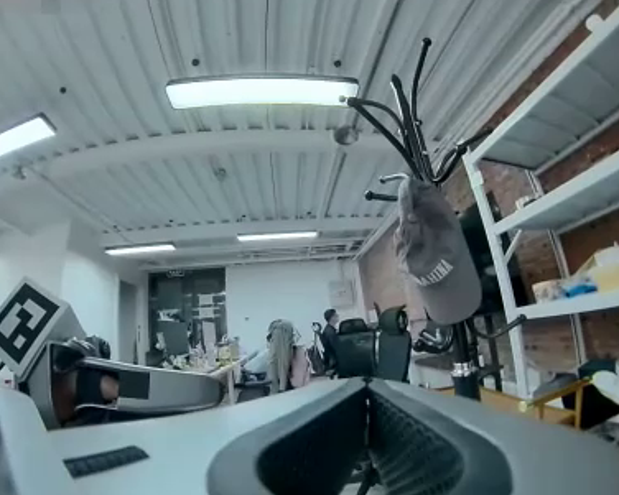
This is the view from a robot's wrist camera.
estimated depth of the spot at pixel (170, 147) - 212 centimetres.
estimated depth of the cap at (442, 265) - 36 centimetres.
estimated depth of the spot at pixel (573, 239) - 93 centimetres.
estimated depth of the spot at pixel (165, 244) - 359 centimetres.
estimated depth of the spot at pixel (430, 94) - 180 centimetres.
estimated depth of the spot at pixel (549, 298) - 77 centimetres.
